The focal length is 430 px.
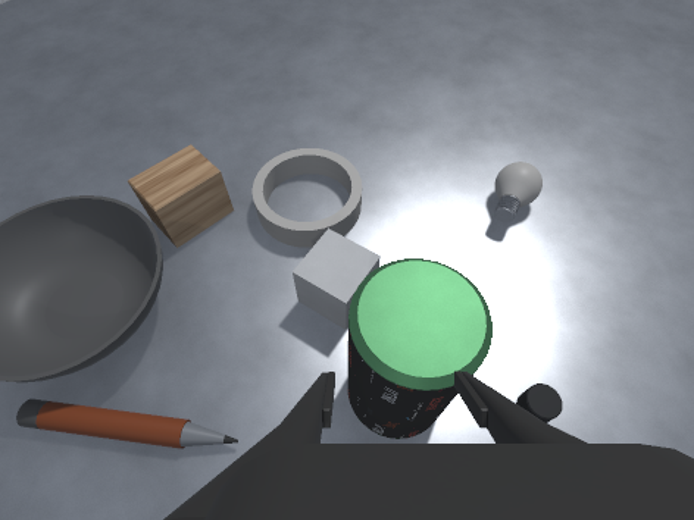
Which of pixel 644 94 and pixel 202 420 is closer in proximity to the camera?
pixel 202 420

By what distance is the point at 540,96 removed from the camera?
469 mm

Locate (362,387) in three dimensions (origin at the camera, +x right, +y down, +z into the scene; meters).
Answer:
(0.008, 0.065, 0.219)

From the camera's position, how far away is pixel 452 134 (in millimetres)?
436

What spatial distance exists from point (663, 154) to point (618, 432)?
0.944 feet

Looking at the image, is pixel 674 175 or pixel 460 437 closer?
pixel 460 437

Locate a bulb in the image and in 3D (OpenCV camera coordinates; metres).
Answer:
[516,188], at (0.140, -0.059, 0.356)

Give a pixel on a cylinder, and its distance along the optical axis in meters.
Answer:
(541, 401), 0.273 meters

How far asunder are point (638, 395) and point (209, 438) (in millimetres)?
289

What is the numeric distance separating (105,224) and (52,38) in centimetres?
34.9

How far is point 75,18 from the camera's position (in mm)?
552

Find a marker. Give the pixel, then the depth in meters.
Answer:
(116, 425), 0.267 meters

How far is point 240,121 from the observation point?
446mm

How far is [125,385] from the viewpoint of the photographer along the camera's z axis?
0.298 metres

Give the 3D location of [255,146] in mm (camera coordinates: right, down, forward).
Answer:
(-92, -113, 426)

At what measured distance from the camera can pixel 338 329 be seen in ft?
1.053

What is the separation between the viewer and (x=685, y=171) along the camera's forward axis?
41.0 centimetres

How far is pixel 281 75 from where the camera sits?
0.488m

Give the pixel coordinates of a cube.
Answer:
(333, 275)

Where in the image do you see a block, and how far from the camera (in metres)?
(183, 194), 0.327 metres

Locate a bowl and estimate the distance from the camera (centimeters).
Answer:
(59, 288), 33.4 centimeters

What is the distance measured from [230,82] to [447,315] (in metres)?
0.404
